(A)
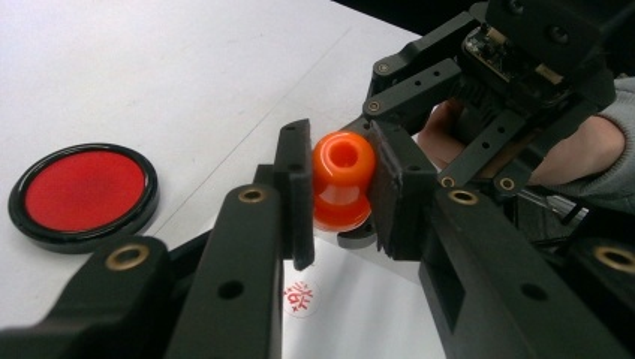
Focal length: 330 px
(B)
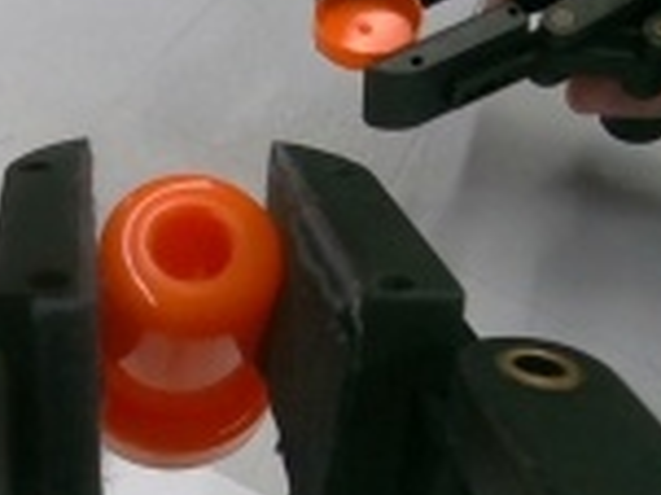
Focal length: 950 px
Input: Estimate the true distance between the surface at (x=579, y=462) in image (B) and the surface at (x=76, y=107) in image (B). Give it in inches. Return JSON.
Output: {"answer_in": 10.1}
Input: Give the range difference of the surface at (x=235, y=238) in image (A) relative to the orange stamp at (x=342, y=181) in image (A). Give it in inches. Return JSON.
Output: {"answer_in": -1.4}
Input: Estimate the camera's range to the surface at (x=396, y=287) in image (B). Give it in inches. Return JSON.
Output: {"answer_in": 3.5}
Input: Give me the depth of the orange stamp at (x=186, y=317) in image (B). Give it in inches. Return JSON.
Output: {"answer_in": 3.8}
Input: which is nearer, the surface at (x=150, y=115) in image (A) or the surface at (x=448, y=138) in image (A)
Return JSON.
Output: {"answer": "surface at (x=448, y=138) in image (A)"}
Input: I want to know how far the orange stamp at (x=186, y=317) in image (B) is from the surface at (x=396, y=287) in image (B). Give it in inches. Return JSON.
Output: {"answer_in": 0.9}
